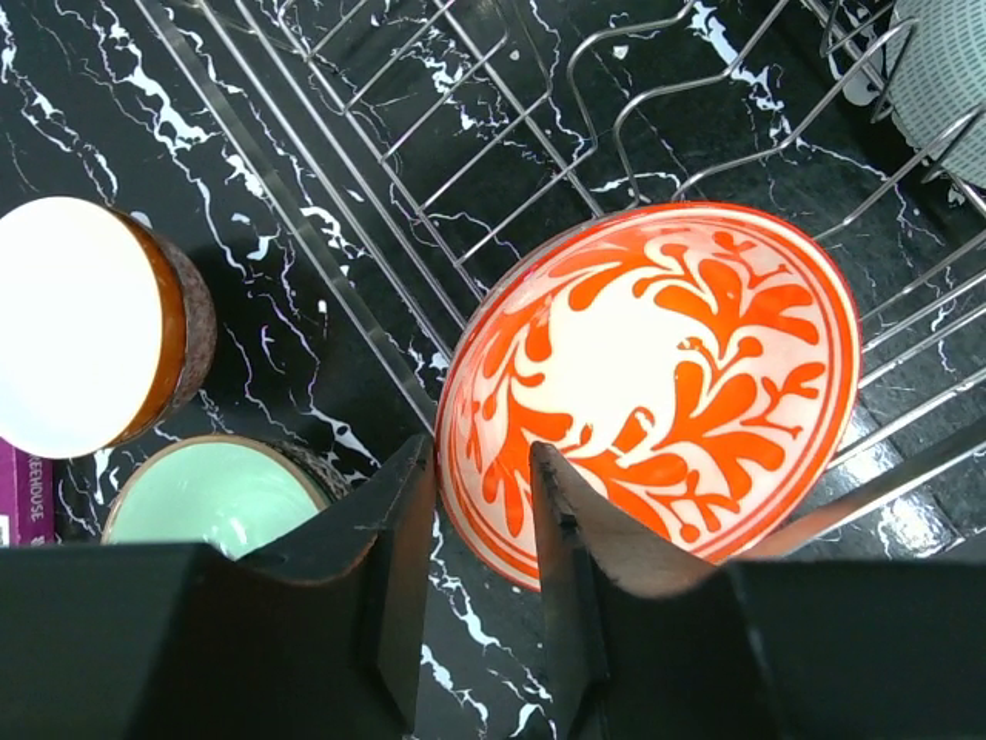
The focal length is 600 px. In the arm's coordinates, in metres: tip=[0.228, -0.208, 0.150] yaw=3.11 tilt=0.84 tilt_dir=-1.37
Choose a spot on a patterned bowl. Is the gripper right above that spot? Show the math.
Patterned bowl: at (669, 343)
Going straight down, the gripper lands at: (490, 451)
Offset right in the picture ≈ 0.043 m
Offset up in the picture ≈ 0.027 m
Picture right, in the arm's axes = (cos(yaw), sin(yaw)) = (cos(3.11), sin(3.11)) = (-1.000, 0.032)
Picture up, in the arm's axes = (-sin(yaw), cos(yaw)) = (-0.032, -1.000)
Move = offset right × picture right + offset up × picture up = 0.043 × (-1.000, 0.032) + 0.027 × (-0.032, -1.000) = (-0.044, -0.026) m
New position = tip + move = (0.228, -0.208) + (-0.044, -0.026) = (0.184, -0.234) m
Distance to move = √((-0.044)² + (-0.026)²) = 0.051 m
Lined up (within 0.02 m)? 0.051 ≥ 0.02, so no
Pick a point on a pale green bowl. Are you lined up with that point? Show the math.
Pale green bowl: at (227, 492)
Going straight down, the gripper lands at: (490, 451)
Offset right in the picture ≈ -0.149 m
Offset up in the picture ≈ -0.044 m
Picture right, in the arm's axes = (cos(yaw), sin(yaw)) = (cos(3.11), sin(3.11)) = (-1.000, 0.032)
Picture up, in the arm's axes = (-sin(yaw), cos(yaw)) = (-0.032, -1.000)
Move = offset right × picture right + offset up × picture up = -0.149 × (-1.000, 0.032) + (-0.044) × (-0.032, -1.000) = (0.150, 0.039) m
New position = tip + move = (0.228, -0.208) + (0.150, 0.039) = (0.378, -0.169) m
Distance to move = √(0.150² + 0.039²) = 0.155 m
Lined up (within 0.02 m)? 0.155 ≥ 0.02, so no
